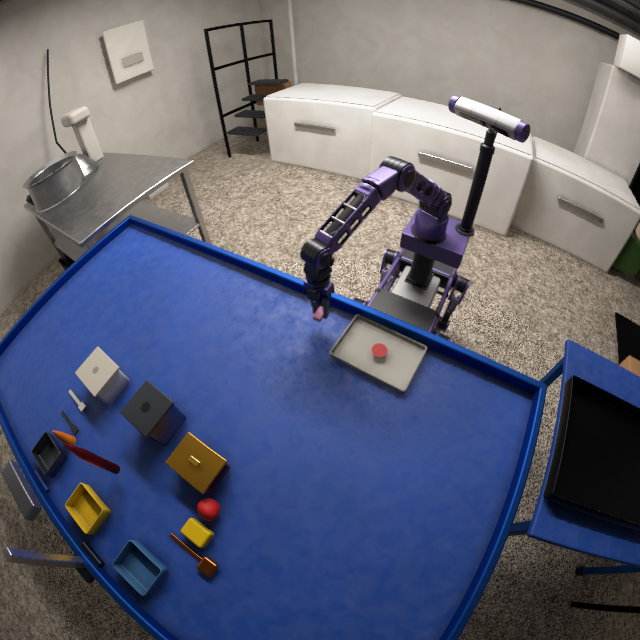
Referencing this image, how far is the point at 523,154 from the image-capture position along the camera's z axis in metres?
1.97

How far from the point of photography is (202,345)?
1.04 metres

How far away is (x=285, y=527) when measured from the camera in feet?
2.28

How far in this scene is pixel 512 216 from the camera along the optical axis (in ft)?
7.92

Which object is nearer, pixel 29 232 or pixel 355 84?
pixel 29 232

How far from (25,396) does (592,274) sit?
13.663ft

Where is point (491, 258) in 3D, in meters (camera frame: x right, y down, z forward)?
(1.454, -0.521, 2.437)

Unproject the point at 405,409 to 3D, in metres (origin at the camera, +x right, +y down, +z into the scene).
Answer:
(0.245, 0.257, 0.880)

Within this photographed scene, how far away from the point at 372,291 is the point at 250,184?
2.02 m

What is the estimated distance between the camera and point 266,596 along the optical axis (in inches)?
22.82

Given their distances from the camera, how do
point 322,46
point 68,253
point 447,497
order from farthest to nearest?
point 322,46 > point 68,253 > point 447,497

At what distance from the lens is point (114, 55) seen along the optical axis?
6.998ft

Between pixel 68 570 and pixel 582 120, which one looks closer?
pixel 68 570

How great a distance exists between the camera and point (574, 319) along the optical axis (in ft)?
6.61

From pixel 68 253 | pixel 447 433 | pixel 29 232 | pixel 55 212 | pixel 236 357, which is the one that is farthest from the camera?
pixel 29 232

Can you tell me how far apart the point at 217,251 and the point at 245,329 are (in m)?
0.41

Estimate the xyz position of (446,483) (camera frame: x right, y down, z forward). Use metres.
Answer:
(0.337, 0.436, 0.739)

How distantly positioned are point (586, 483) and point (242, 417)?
3.749 ft

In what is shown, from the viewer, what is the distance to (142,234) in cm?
147.8

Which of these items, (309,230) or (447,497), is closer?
(447,497)

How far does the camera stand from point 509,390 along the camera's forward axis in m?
0.89

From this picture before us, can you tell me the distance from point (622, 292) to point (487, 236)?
1578mm

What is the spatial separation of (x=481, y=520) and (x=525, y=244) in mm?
2719
